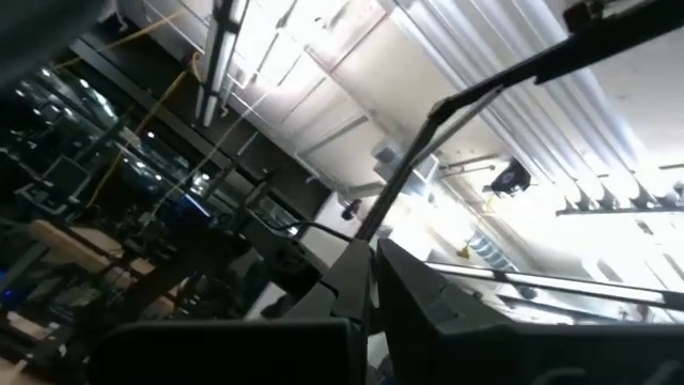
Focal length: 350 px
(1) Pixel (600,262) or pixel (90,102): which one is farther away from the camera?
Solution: pixel (90,102)
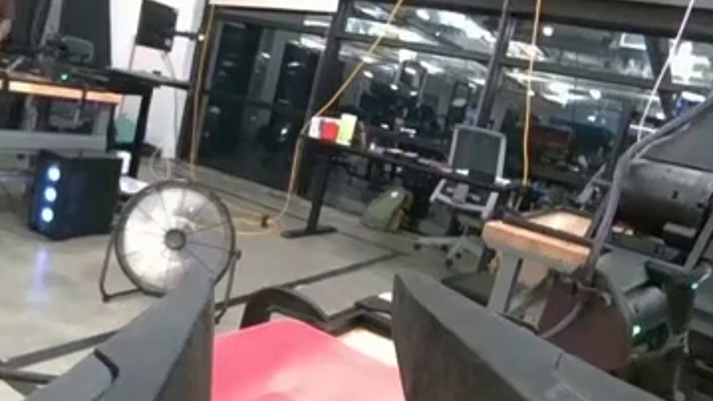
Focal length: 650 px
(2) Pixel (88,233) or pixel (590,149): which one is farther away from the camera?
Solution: pixel (590,149)
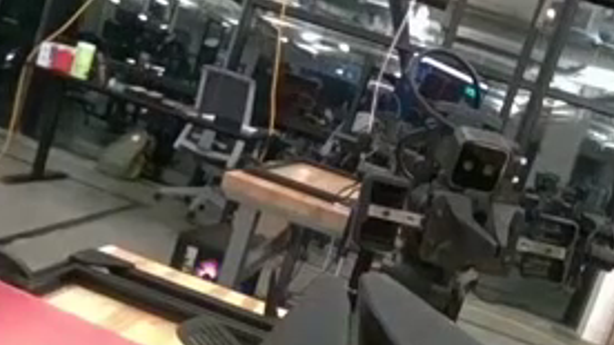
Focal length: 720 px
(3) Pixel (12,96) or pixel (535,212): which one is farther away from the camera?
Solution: pixel (12,96)
